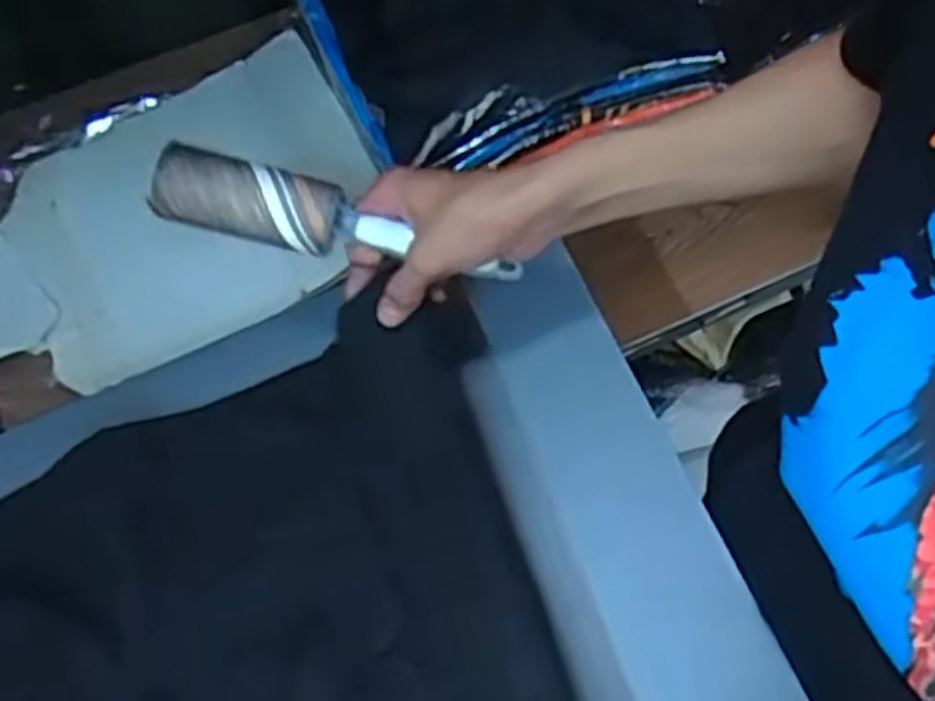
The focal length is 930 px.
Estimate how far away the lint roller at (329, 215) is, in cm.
56.5
